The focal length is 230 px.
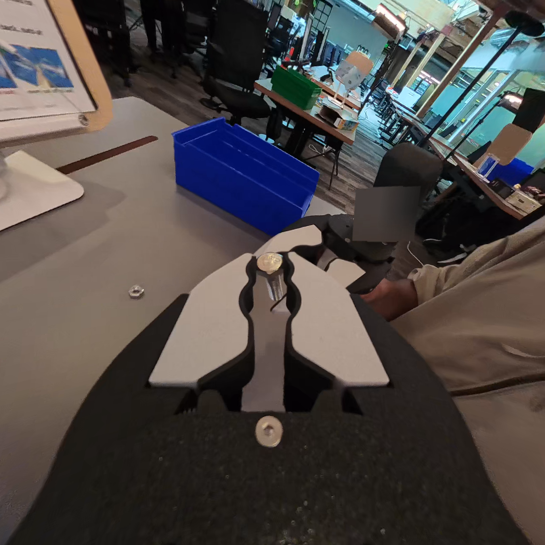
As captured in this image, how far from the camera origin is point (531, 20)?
216.5 centimetres

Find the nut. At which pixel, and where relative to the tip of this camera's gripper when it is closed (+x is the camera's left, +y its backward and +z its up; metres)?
(136, 291), offset (0.189, -0.176, -0.036)

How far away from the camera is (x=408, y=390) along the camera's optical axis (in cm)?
6.1

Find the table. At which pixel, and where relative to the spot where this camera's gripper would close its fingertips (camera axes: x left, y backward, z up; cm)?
(88, 339), offset (21.1, -12.0, -8.7)

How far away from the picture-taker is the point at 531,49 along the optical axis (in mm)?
4177

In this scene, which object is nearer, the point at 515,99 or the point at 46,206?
the point at 46,206

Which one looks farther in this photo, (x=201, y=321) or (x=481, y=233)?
(x=481, y=233)

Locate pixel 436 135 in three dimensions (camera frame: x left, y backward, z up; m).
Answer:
(-2.850, -3.962, 2.368)

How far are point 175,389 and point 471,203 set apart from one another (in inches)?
119.32

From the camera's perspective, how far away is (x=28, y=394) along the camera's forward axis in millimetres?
218

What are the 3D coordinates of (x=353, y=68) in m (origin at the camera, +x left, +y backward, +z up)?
(-0.716, -2.026, 1.810)

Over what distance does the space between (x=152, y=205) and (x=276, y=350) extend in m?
0.348

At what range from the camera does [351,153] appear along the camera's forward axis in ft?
13.450

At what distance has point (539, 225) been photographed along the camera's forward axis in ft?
1.004

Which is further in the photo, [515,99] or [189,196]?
[515,99]

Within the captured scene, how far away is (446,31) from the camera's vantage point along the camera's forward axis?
491.0 centimetres

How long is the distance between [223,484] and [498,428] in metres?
0.338

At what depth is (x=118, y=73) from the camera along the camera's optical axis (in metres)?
2.380

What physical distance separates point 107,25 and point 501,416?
3.292m

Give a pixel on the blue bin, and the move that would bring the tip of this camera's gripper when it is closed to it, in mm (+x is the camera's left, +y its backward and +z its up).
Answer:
(244, 176), offset (50, -281, 168)
